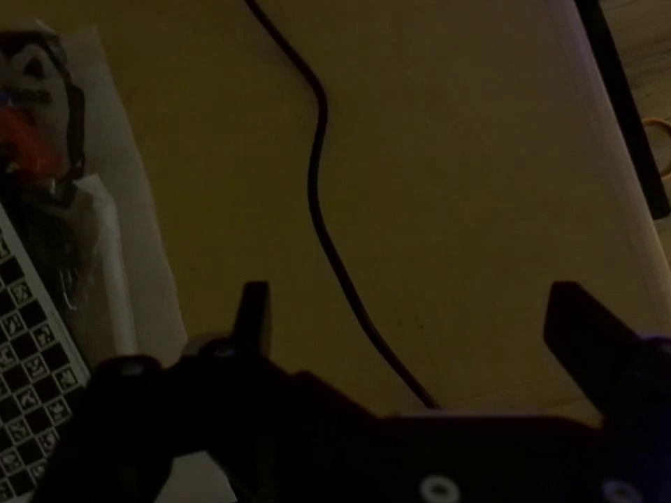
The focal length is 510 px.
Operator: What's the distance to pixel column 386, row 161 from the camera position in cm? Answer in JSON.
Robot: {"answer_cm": 42.8}
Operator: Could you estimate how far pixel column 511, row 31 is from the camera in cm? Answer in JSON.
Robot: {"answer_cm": 42.6}
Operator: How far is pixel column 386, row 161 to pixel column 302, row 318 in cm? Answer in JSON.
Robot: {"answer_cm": 14.7}
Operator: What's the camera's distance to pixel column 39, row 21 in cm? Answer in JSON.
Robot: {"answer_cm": 47.6}
